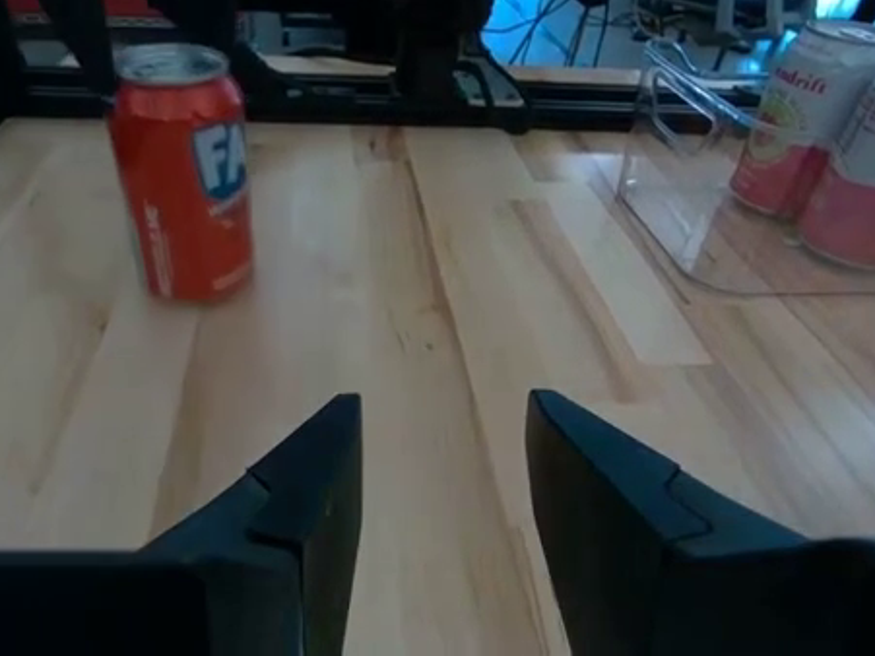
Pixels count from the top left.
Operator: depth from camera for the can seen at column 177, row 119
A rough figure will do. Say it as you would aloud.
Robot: two hundred eighty millimetres
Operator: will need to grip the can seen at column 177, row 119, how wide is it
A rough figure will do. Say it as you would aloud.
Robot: sixty millimetres
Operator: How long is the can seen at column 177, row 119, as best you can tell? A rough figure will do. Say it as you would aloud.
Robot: one hundred twenty-eight millimetres
